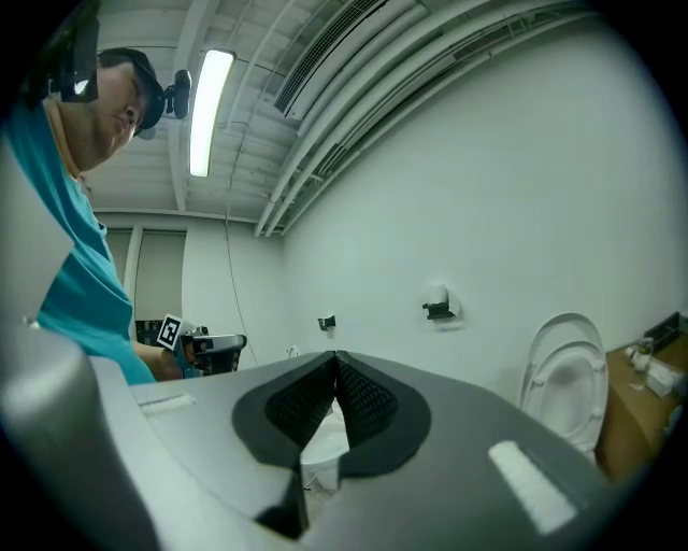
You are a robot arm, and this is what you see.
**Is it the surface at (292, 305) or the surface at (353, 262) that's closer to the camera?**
The surface at (353, 262)

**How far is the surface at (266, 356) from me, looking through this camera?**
2.03 m

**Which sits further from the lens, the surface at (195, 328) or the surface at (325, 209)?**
The surface at (325, 209)

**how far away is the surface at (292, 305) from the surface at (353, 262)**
1.41 m

